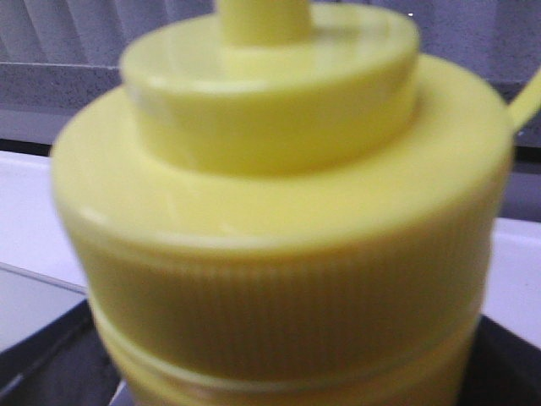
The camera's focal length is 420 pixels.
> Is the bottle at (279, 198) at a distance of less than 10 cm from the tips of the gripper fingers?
Yes.
